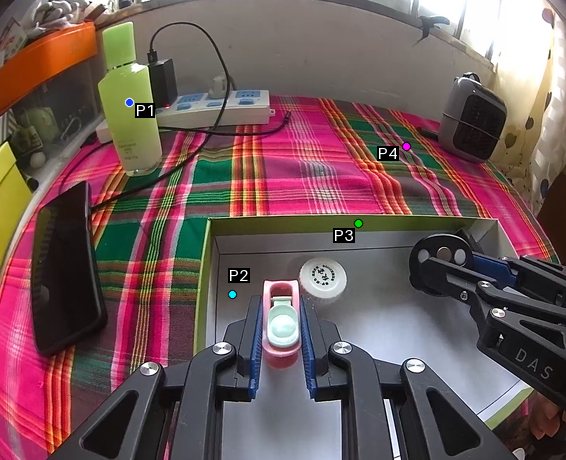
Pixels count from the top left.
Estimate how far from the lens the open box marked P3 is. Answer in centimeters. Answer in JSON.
{"result_cm": 14.1}
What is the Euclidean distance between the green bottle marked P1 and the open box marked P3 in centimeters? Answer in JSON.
{"result_cm": 20.7}
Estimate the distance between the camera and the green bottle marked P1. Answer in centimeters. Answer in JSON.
{"result_cm": 15.3}
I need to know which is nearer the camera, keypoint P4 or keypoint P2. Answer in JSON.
{"result": "keypoint P2"}
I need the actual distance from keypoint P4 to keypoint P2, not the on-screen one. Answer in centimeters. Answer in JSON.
{"result_cm": 30.0}
